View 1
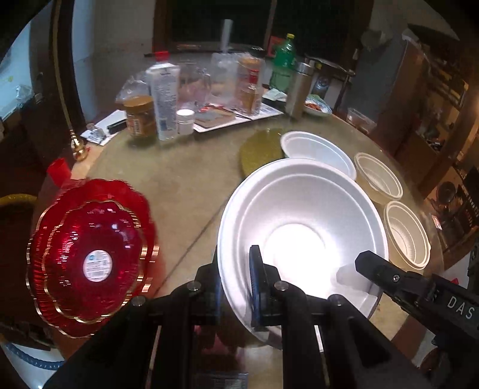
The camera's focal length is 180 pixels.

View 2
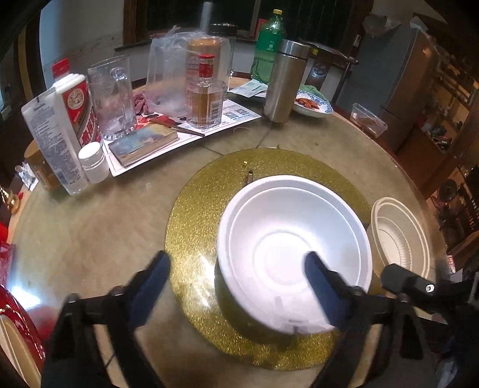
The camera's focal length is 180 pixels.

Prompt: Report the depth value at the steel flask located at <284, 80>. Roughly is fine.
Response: About 0.29 m from the camera.

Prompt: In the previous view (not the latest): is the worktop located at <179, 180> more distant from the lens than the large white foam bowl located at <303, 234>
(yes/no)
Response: Yes.

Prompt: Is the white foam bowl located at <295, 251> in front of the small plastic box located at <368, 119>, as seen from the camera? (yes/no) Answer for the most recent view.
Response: Yes.

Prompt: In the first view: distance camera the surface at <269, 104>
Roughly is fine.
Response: I'd say 0.57 m.

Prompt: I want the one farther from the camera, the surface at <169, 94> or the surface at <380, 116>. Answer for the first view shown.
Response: The more distant is the surface at <380, 116>.

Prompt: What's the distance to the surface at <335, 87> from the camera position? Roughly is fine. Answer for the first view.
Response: About 1.11 m.

